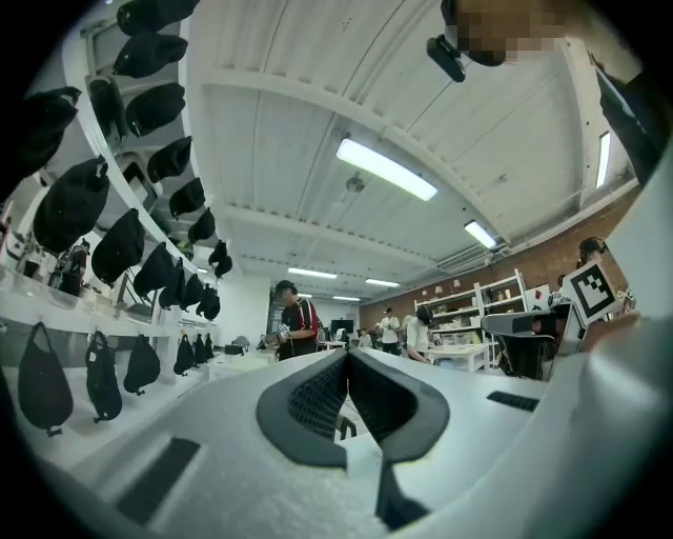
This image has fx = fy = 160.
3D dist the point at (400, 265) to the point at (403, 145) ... 131.5 inches
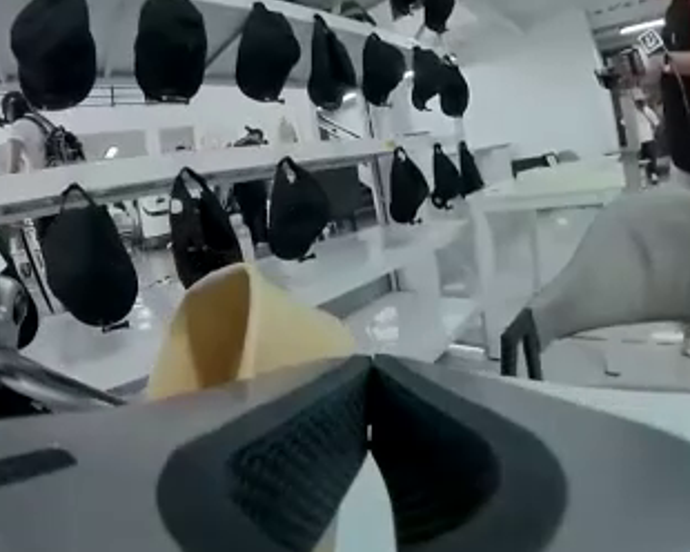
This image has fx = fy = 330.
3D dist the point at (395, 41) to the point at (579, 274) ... 39.7 inches
